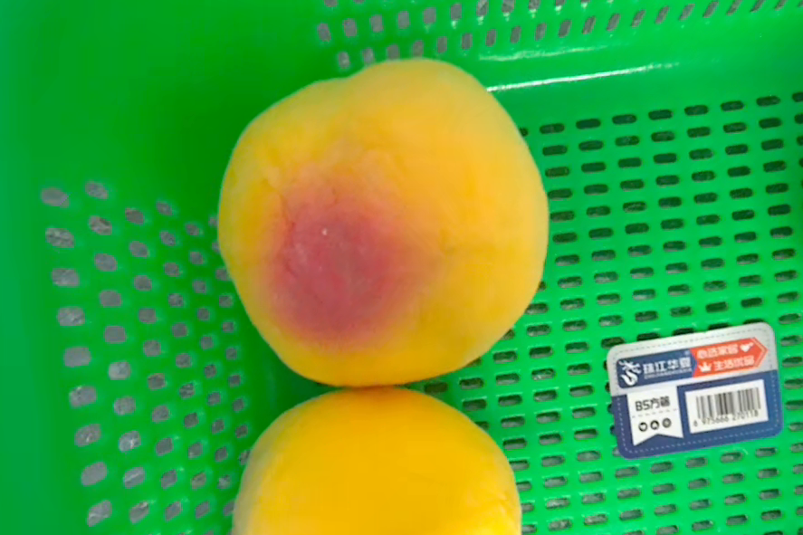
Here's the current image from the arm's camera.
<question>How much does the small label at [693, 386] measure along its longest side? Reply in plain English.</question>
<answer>Judging from the image, the small label at [693, 386] is about 2 inches long.</answer>
